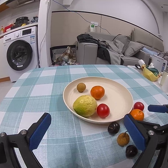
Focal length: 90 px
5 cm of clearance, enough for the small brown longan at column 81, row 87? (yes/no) yes
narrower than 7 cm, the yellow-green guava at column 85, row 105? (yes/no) yes
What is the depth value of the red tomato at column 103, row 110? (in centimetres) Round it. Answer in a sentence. In this image, the depth of the red tomato at column 103, row 110 is roughly 18 cm.
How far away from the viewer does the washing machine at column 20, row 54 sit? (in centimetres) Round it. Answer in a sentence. Judging by eye, the washing machine at column 20, row 54 is 104 cm from the camera.
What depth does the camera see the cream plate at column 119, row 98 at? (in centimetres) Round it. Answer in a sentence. The camera is separated from the cream plate at column 119, row 98 by 26 cm.
